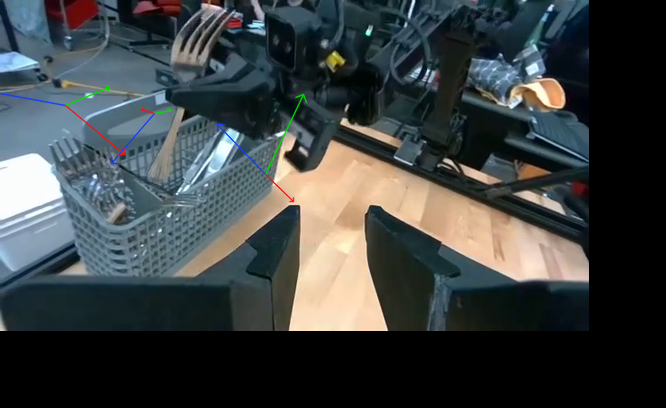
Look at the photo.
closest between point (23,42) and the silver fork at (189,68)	the silver fork at (189,68)
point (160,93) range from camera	0.354m
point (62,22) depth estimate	3.084m
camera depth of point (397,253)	0.073m
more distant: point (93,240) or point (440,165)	point (440,165)
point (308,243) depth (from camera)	0.481m
